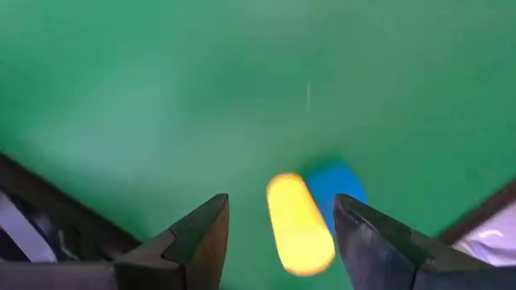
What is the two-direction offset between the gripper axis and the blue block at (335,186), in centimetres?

Right by 3.9 centimetres; down by 2.3 centimetres

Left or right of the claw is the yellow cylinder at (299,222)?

Right

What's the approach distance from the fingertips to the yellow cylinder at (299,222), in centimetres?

About 3.2 centimetres

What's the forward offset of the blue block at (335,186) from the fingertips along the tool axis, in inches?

About 2.7 inches

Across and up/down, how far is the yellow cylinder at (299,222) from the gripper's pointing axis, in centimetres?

Right by 1.1 centimetres; down by 2.7 centimetres

